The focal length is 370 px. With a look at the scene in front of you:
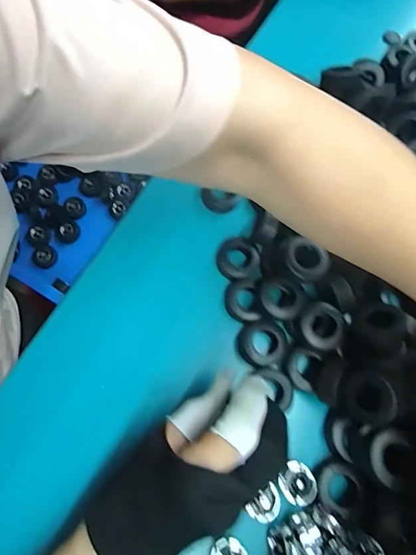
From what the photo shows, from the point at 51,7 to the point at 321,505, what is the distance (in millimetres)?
330

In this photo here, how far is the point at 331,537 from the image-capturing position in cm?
25.7

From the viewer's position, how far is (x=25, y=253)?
588mm

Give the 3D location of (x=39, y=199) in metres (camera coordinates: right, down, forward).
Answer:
(-0.291, -0.136, 0.621)

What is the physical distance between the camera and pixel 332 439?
293 millimetres

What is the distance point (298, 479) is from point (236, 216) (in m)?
0.217

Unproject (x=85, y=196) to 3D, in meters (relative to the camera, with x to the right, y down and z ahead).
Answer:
(-0.217, -0.144, 0.642)

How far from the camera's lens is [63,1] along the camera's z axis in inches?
5.94

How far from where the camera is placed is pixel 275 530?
0.265 meters

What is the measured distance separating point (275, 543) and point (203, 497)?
110 millimetres

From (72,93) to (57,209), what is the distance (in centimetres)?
50.2

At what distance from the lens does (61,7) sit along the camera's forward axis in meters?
0.150

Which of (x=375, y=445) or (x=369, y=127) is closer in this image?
(x=369, y=127)

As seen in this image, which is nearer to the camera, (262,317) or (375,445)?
(375,445)

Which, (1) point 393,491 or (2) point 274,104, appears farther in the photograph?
(1) point 393,491

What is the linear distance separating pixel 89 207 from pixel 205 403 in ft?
1.604

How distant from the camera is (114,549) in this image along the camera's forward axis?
218 mm

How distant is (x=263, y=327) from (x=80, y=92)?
0.721ft

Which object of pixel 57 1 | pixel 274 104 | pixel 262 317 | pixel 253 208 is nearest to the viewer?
pixel 57 1

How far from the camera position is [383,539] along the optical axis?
0.851 ft

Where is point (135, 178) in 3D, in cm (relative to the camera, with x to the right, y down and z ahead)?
(-13.0, -17.8, 65.6)

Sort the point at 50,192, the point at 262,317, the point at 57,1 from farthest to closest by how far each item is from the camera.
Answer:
the point at 50,192, the point at 262,317, the point at 57,1

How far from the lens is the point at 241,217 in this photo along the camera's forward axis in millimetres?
345
